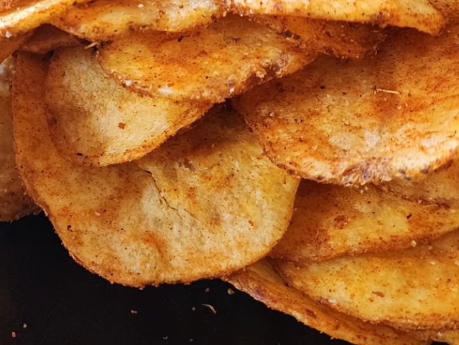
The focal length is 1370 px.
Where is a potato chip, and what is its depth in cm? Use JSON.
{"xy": [153, 196], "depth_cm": 30.1}
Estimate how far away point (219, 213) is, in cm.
29.3
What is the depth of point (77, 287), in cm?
30.8
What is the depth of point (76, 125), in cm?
29.7
